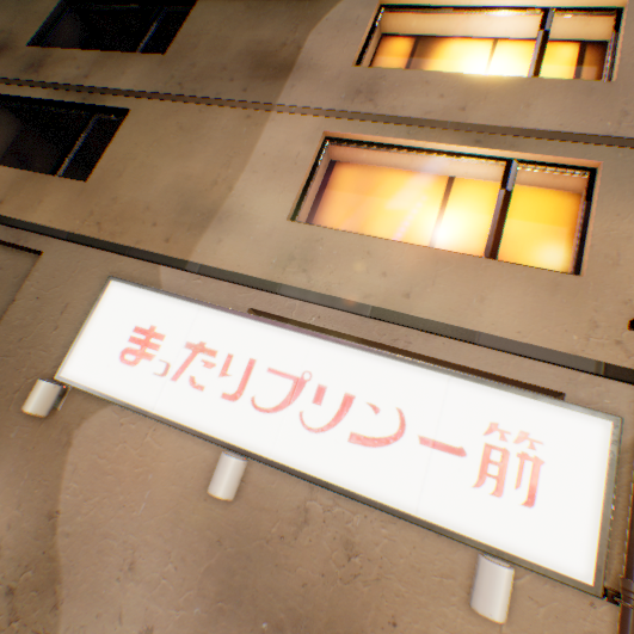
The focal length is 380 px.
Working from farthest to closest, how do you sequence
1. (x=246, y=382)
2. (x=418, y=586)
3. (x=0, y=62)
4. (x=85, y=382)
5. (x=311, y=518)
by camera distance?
(x=0, y=62) → (x=85, y=382) → (x=246, y=382) → (x=311, y=518) → (x=418, y=586)

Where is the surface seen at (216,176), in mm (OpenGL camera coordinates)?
(-1549, 2186, -5982)

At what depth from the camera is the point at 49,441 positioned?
494cm

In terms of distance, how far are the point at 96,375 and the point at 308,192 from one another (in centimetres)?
380

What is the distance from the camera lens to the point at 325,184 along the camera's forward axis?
6.21 meters

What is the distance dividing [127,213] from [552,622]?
7.20 metres

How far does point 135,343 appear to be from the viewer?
16.1 ft

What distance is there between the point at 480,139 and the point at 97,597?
23.7 ft

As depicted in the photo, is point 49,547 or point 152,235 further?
point 152,235

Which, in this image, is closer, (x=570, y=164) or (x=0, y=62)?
(x=570, y=164)

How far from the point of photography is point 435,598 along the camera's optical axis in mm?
3502

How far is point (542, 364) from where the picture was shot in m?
4.02

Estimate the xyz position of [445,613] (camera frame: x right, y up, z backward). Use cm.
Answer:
(118, -271, -345)

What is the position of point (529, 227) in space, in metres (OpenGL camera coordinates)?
(2.93, 1.23, -5.21)

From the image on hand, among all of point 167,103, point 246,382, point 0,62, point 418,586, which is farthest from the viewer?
point 0,62

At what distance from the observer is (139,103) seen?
7019mm

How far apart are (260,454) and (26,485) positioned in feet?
10.3

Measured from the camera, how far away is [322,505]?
3.99m

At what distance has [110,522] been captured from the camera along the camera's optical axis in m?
4.40

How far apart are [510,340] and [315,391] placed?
2220 mm

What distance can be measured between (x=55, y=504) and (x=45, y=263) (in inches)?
141

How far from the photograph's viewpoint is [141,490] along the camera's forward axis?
4.46 meters
